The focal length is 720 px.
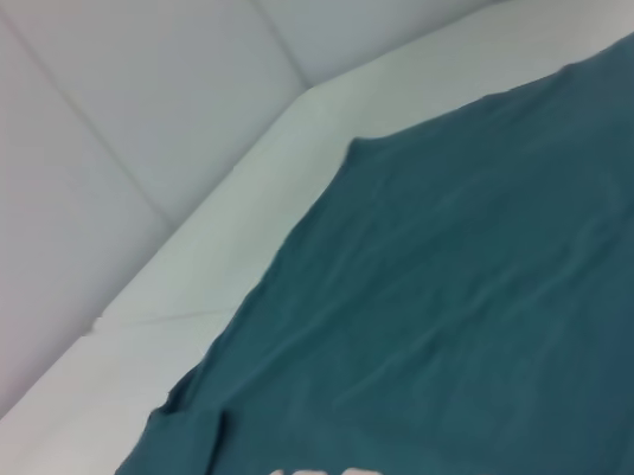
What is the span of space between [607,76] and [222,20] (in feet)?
2.35

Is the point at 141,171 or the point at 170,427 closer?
the point at 170,427

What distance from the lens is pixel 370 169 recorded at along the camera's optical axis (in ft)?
2.52

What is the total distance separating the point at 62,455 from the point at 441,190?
42.4cm

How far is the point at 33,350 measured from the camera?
94.6cm

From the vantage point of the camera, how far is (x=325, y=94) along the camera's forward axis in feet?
3.88

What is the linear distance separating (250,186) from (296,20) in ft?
1.11

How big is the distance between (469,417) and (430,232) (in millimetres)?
217

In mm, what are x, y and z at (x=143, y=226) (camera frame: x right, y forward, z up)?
(-255, 1059, 16)

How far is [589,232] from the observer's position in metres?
0.46

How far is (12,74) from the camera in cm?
93.4

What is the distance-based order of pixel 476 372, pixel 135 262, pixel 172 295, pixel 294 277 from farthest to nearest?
pixel 135 262, pixel 172 295, pixel 294 277, pixel 476 372

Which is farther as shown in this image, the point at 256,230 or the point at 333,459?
the point at 256,230

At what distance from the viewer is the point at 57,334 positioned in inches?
38.07

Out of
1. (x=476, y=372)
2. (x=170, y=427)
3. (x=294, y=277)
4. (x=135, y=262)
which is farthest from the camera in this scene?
(x=135, y=262)

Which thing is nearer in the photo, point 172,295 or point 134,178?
point 172,295

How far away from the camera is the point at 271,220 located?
84.4 cm

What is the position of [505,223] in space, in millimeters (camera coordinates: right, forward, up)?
(137, 524, 10)

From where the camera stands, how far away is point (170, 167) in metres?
1.09

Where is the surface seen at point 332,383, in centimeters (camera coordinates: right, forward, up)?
(1.1, 49.2, -10.0)

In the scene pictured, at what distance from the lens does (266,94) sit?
48.25 inches

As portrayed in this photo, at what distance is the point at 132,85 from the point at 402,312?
0.69 meters

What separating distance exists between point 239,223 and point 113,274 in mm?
234
